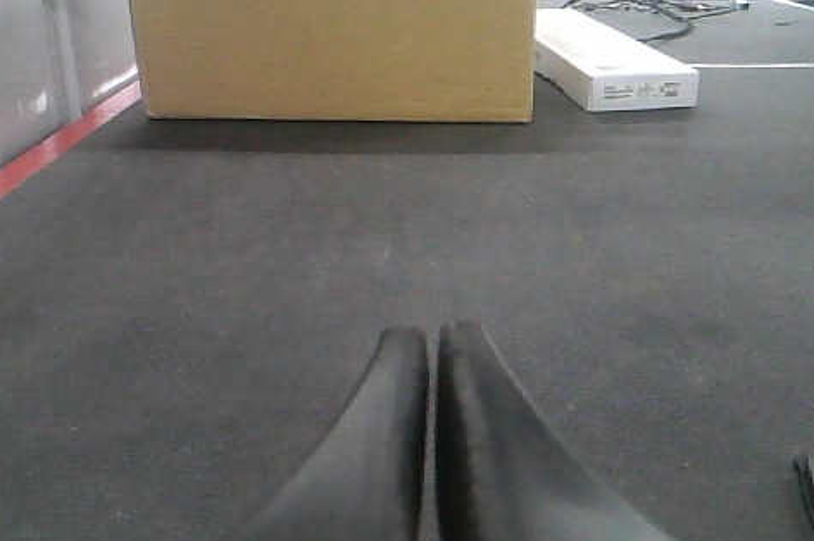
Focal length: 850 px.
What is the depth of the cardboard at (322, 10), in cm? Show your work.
Real span ~ 45.0 cm
Edge pixels: (131, 9), (533, 12)
Span in pixels = sqrt((533 - 131)**2 + (12 - 9)**2) = 402 px
Depth = focal length * real span / span in pixels = 850 * 45.0 / 402 = 95.1 cm
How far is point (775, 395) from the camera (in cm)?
45.7
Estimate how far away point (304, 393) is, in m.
0.461
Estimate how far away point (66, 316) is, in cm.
54.8
